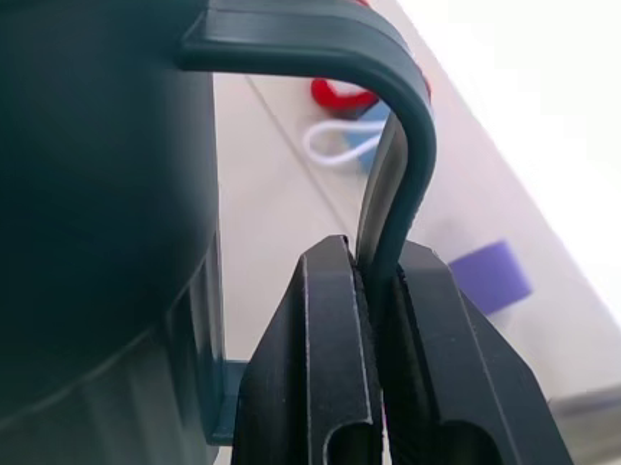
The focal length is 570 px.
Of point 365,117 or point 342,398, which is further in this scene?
point 365,117

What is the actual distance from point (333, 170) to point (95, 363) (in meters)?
0.349

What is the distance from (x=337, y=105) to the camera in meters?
0.427

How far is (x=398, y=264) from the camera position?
7.8 cm

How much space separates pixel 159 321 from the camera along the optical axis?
0.078 meters

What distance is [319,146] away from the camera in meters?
0.418

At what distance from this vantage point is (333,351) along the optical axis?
0.212ft

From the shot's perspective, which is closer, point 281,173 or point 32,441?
point 32,441

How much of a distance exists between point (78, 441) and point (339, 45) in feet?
0.211

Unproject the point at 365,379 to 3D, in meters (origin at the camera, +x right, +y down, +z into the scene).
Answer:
(0.006, 0.016, 0.062)

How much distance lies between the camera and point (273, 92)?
0.418 m

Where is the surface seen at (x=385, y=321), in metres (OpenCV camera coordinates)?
(0.010, 0.012, 0.077)

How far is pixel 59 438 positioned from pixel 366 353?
0.045 m

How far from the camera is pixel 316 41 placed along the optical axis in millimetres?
62

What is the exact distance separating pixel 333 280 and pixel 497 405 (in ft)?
0.084

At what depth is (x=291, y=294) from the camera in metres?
0.076

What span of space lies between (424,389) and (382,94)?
3.2 centimetres

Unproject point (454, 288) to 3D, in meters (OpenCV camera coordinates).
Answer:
(0.019, 0.007, 0.074)

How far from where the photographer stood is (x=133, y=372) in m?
0.079

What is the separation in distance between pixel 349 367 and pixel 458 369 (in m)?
0.012
